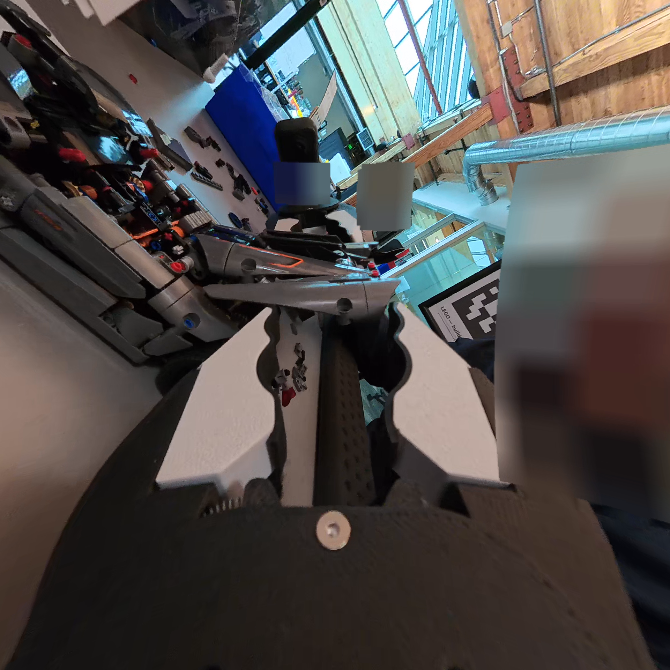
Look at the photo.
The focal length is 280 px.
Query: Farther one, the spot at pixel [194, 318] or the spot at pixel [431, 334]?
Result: the spot at pixel [194, 318]
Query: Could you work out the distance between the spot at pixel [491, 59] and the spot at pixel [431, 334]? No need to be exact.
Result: 485 cm
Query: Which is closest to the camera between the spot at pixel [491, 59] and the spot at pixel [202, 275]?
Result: the spot at pixel [202, 275]
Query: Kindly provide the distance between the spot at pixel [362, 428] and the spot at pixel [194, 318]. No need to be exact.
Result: 29 cm
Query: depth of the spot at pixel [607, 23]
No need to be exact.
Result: 242 cm
